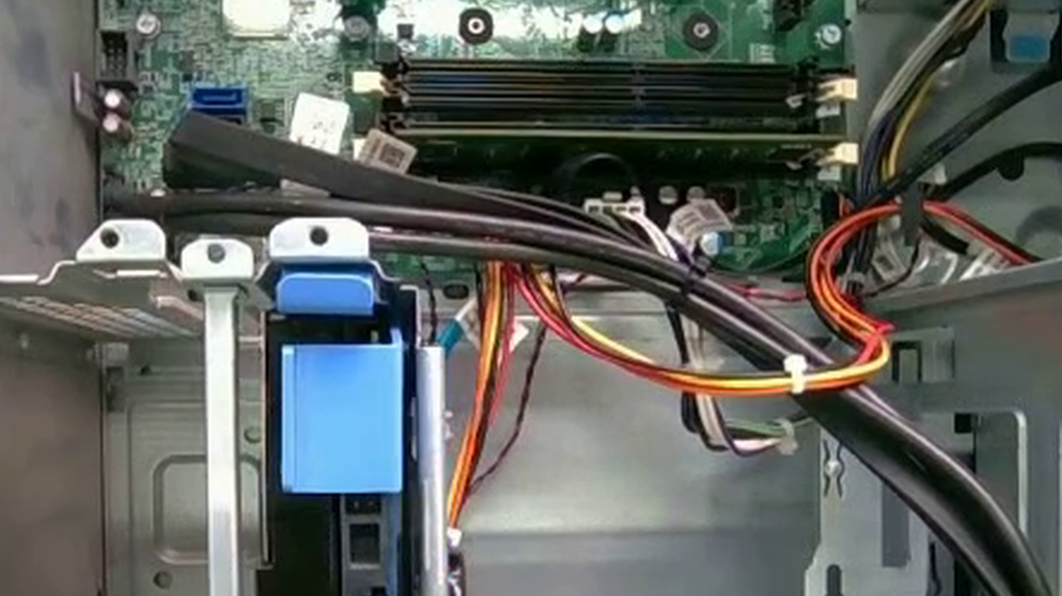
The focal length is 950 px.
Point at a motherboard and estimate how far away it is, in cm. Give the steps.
Position in the image: (563, 20)
Edges: (99, 56), (847, 56)
Size in pixels = 847 − 99 = 748 px
True size ≈ 24.6 cm
Depth = focal length × true size / size in pixels = 950 × 24.6 / 748 = 31.2 cm
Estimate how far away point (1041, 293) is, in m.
0.226
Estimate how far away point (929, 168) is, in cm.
30.4
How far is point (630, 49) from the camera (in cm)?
31.1
